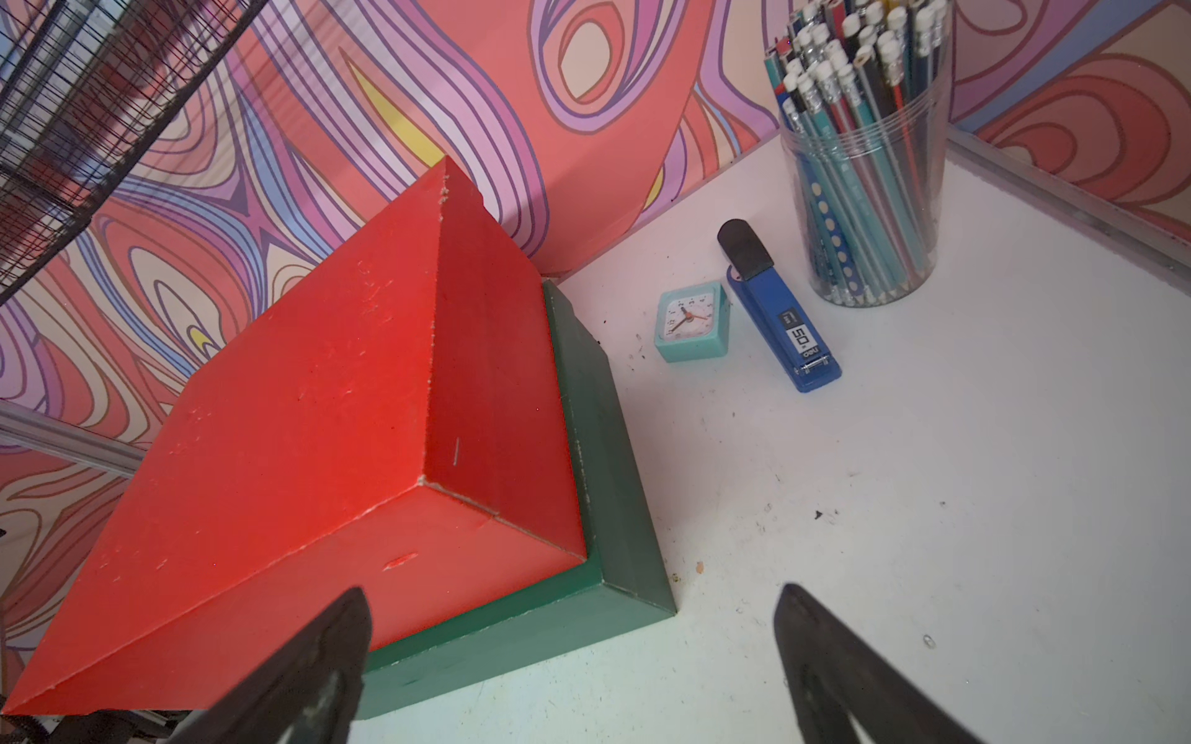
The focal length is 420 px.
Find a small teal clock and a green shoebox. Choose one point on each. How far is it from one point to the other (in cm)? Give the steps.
Small teal clock: pixel (692, 311), depth ≈ 39.8 cm
Green shoebox: pixel (605, 597), depth ≈ 23.3 cm
Gap in the image plane ≈ 19.6 cm
Depth gap = 39.8 − 23.3 = 16.5 cm
Total distance = √(gap in the image plane² + depth gap²) = √(19.6² + 16.5²) = 25.6 cm
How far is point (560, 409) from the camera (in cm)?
27.9
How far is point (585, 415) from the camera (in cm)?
29.6
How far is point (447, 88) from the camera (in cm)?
43.9
